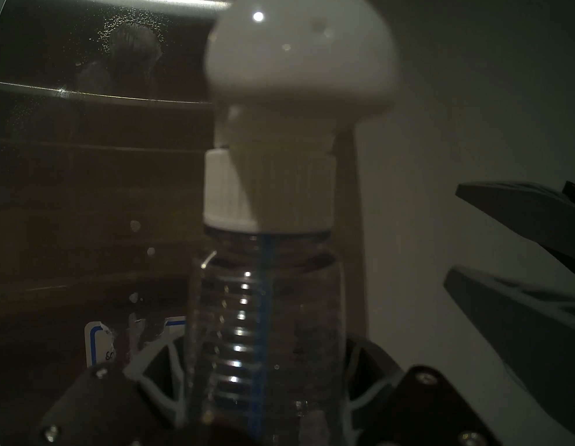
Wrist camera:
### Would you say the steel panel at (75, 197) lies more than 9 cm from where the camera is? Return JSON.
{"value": true}

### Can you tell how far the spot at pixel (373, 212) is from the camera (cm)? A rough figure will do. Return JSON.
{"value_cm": 35}

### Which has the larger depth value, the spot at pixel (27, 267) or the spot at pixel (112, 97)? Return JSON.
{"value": "spot at pixel (112, 97)"}

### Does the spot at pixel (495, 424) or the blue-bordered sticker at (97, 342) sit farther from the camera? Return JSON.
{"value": "spot at pixel (495, 424)"}

